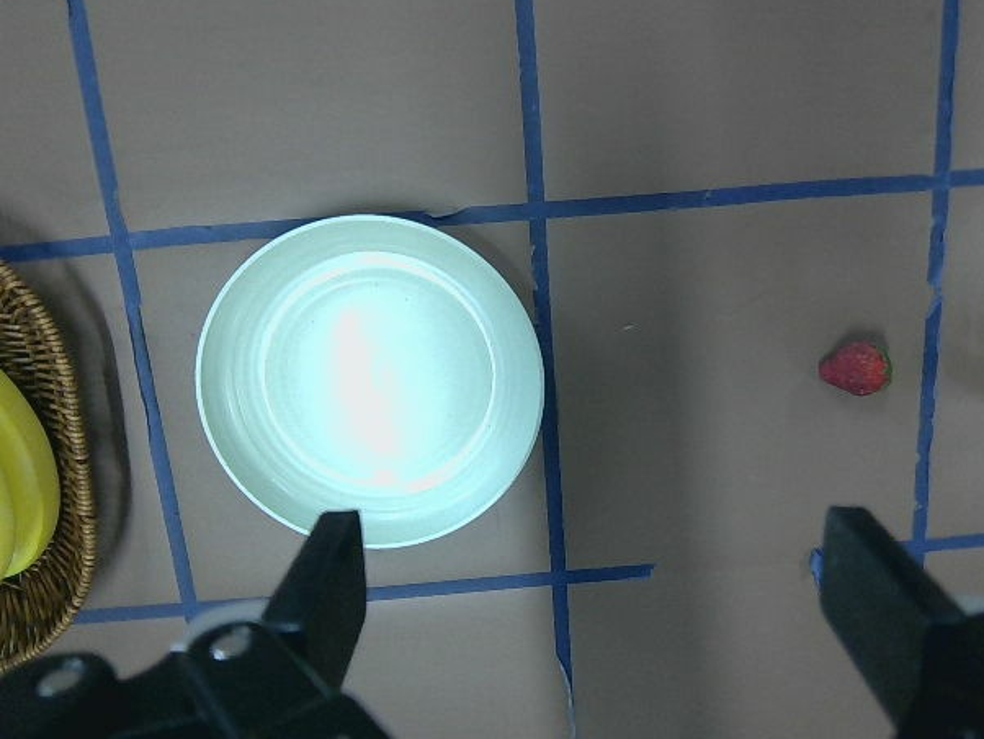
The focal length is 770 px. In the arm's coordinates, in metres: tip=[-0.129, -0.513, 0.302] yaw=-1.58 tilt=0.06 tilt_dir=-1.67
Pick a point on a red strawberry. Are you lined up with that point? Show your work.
Red strawberry: at (858, 370)
Going straight down, the gripper lands at: (535, 303)
Gap right in the image ≈ 0.187 m
Gap up in the image ≈ -0.040 m
Image right, in the arm's axes = (cos(yaw), sin(yaw)) = (cos(-1.58), sin(-1.58)) = (-0.009, -1.000)
Image up, in the arm's axes = (-sin(yaw), cos(yaw)) = (1.000, -0.009)
Move = gap right × image right + gap up × image up = 0.187 × (-0.009, -1.000) + (-0.040) × (1.000, -0.009) = (-0.042, -0.187) m
Goal = tip + move = (-0.129, -0.513) + (-0.042, -0.187) = (-0.171, -0.700) m
Length of the move = √((-0.042)² + (-0.187)²) = 0.192 m
Lined up (within 0.02 m)? 0.192 ≥ 0.02, so no
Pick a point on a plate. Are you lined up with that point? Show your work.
Plate: at (371, 380)
Going straight down, the gripper lands at: (535, 303)
Gap right in the image ≈ -0.099 m
Gap up in the image ≈ -0.043 m
Image right, in the arm's axes = (cos(yaw), sin(yaw)) = (cos(-1.58), sin(-1.58)) = (-0.009, -1.000)
Image up, in the arm's axes = (-sin(yaw), cos(yaw)) = (1.000, -0.009)
Move = gap right × image right + gap up × image up = -0.099 × (-0.009, -1.000) + (-0.043) × (1.000, -0.009) = (-0.042, 0.099) m
Goal = tip + move = (-0.129, -0.513) + (-0.042, 0.099) = (-0.171, -0.414) m
Length of the move = √((-0.042)² + 0.099²) = 0.108 m
Lined up (within 0.02 m)? 0.108 ≥ 0.02, so no
